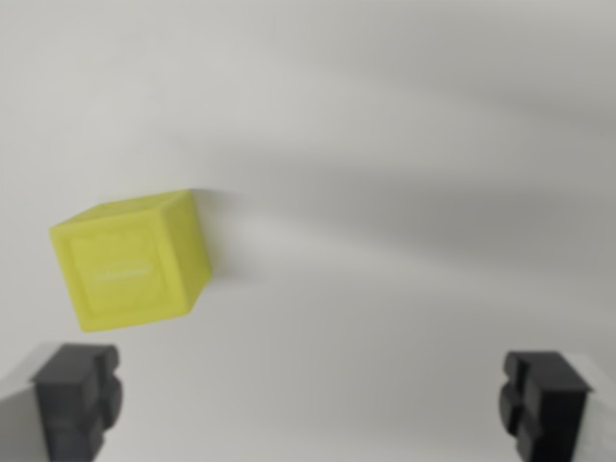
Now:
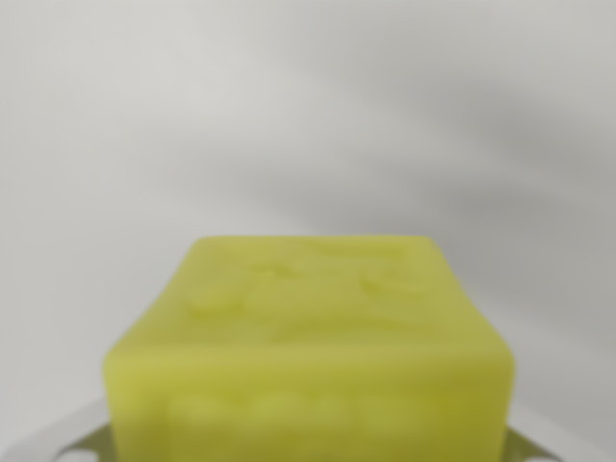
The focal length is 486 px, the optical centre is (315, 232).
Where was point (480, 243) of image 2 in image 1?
[334, 261]
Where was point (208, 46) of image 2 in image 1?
[7, 114]
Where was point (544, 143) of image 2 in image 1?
[370, 149]
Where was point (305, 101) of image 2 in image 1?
[117, 150]
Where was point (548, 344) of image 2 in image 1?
[433, 351]
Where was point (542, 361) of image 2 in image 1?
[432, 370]
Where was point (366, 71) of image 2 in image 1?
[169, 109]
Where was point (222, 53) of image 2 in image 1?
[22, 118]
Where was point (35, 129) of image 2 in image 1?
out of view
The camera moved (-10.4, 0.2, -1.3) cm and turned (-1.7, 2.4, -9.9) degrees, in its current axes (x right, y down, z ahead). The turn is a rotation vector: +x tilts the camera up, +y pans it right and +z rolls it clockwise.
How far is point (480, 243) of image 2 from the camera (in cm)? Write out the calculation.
Same point in image 1: (334, 261)
Lens distortion: small
Without the rotation = (334, 261) rotated by (1.7, -2.4, 9.9) degrees = (310, 248)
Shift in x = 310 − 480 = -170 px
Pixels from centre = 310 − 315 = -5 px
Depth = (focal length × move right − pixels from centre × move ahead) / shift = (486 × (-10.4) − (-5) × (-1.3)) / (-170) = (-5054.4 − 6.5) / (-170) = -5060.9 / (-170) = 29.8 cm
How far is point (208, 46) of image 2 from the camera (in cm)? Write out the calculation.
Same point in image 1: (7, 114)
Lens distortion: small
Without the rotation = (7, 114) rotated by (1.7, -2.4, 9.9) degrees = (2, 40)
Shift in x = 2 − 208 = -206 px
Pixels from centre = 2 − 315 = -313 px
Depth = (focal length × move right − pixels from centre × move ahead) / shift = (486 × (-10.4) − (-313) × (-1.3)) / (-206) = (-5054.4 − 406.9) / (-206) = -5461.3 / (-206) = 26.5 cm
